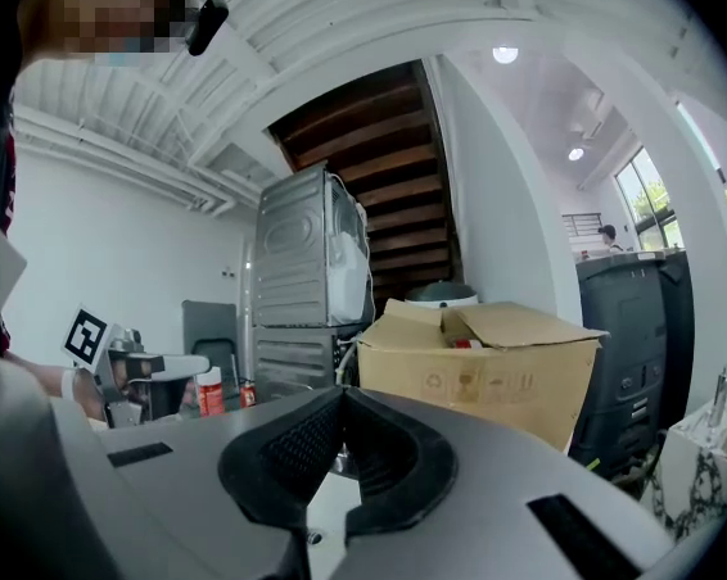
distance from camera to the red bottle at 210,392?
35.1 cm
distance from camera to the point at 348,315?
87.9 cm
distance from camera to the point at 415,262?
225.8 cm
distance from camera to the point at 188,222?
168.4 cm
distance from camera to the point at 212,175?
139.8 cm
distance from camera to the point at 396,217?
189.7 cm
